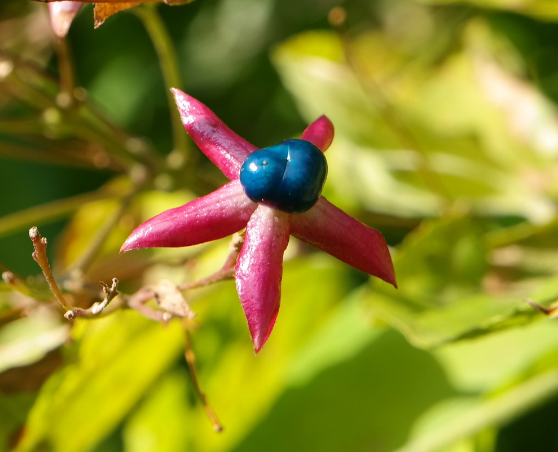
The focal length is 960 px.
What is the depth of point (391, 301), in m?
0.12
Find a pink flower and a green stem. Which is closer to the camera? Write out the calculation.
Pink flower: pixel (258, 222), depth: about 8.0 cm
Green stem: pixel (166, 68), depth: about 11.5 cm
Comparison: 8.0 < 11.5
Answer: pink flower
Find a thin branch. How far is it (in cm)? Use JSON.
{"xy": [196, 382], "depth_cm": 9.6}
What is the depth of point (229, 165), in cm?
8.3
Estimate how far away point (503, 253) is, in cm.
12.7
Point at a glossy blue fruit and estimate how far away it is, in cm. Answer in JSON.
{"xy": [285, 175], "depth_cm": 7.8}
